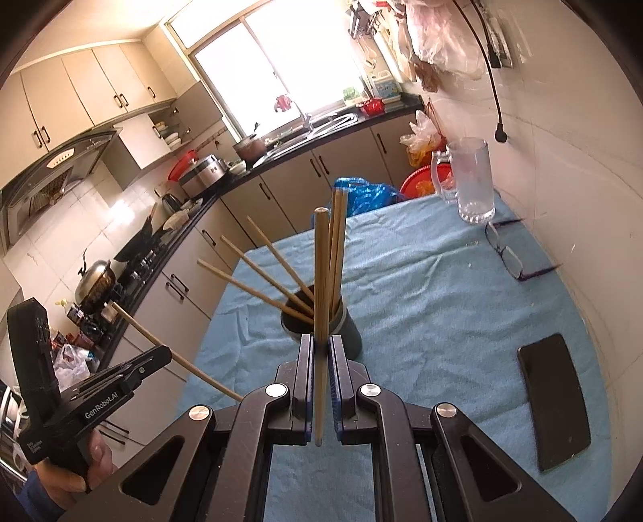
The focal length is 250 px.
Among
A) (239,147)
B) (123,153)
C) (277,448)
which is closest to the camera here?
(277,448)

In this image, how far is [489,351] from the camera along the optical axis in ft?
0.798

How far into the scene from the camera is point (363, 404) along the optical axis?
0.242ft

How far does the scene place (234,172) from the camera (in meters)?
1.588

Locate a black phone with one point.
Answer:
[556,402]

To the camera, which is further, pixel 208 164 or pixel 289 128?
pixel 289 128

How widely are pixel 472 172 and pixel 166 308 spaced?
1238mm

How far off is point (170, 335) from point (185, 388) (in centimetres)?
71.0

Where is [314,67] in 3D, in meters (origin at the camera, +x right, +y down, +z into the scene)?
(-0.023, -1.572, 1.351)

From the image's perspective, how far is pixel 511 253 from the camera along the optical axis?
0.287 m

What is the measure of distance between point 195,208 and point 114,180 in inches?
29.34

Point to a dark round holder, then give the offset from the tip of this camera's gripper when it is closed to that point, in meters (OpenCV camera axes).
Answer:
[349,327], offset (0.038, 0.025, 0.173)

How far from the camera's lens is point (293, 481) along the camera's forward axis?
0.758 ft

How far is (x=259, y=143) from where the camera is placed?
163.1cm

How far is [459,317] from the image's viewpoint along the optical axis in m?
0.296

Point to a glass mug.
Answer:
(470, 184)

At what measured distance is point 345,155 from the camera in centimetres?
129.0

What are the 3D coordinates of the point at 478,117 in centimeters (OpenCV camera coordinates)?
(49.2, -49.1, 51.2)

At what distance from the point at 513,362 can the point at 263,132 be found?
2.089 m

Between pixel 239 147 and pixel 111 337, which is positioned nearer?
pixel 111 337
